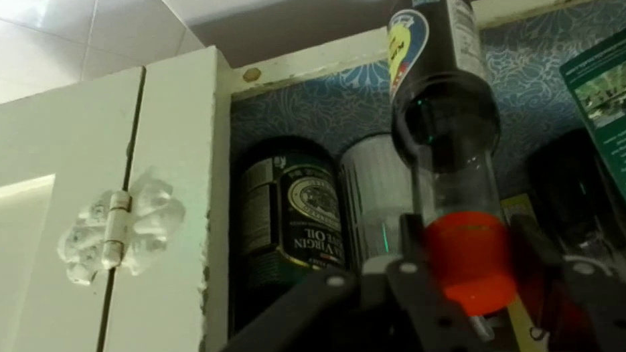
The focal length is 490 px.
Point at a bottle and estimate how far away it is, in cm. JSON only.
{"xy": [441, 97], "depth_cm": 19.0}
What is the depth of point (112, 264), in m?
0.222
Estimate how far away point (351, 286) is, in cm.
11.8
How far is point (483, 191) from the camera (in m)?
0.172
